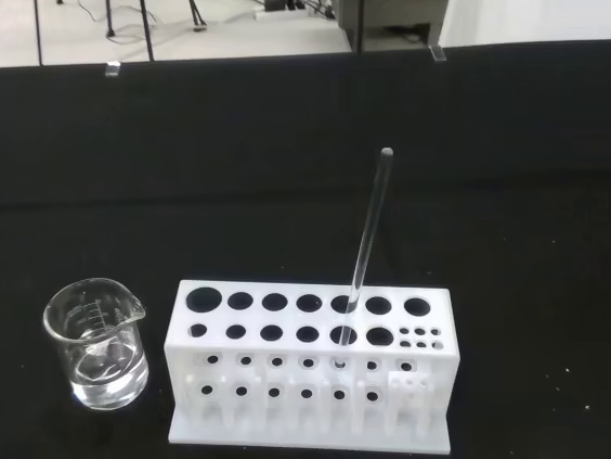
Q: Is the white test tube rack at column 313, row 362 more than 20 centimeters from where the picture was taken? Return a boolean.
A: true
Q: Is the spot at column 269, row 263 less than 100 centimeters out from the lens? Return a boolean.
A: true
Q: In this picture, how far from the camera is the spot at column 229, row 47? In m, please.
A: 2.573 meters
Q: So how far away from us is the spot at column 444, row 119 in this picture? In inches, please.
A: 35.8 inches
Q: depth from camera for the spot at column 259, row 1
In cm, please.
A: 286.4 centimeters
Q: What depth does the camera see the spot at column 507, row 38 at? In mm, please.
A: 1633 millimeters
